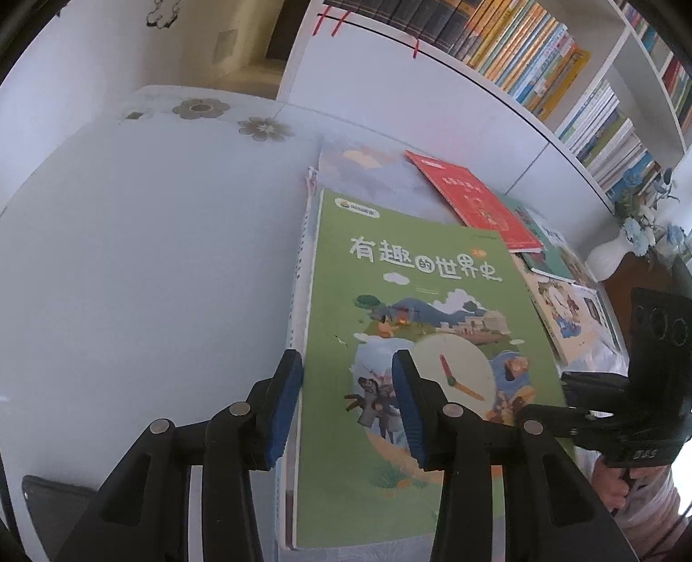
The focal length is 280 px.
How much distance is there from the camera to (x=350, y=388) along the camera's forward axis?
0.384 feet

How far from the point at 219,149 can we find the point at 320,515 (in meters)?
0.322

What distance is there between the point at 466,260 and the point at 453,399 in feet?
0.360

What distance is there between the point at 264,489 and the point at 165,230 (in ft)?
0.608

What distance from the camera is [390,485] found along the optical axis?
0.303 feet

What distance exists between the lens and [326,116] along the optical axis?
40.4 centimetres

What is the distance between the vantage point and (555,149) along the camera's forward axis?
40.4 centimetres

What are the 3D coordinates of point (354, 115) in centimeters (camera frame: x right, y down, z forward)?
(1.5, -28.0, 40.9)

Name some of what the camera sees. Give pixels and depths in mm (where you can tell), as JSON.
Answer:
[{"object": "red book", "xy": [473, 197], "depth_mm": 389}, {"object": "green picture book", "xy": [419, 264], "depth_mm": 180}, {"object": "white-edged book", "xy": [297, 273]}, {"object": "white vase", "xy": [612, 256]}, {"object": "filled bookshelf", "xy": [528, 44]}]

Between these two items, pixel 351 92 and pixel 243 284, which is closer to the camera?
pixel 243 284

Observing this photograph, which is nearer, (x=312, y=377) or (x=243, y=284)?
(x=312, y=377)

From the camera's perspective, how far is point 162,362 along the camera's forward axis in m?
0.125

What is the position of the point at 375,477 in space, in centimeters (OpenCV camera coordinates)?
(1.2, 8.1, 9.3)

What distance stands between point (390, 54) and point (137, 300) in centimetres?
44.7

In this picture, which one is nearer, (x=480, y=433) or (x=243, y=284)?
(x=480, y=433)

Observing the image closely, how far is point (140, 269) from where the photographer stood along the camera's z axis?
150 mm

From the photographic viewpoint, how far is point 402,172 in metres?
0.362

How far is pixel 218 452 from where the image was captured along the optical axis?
0.055 metres
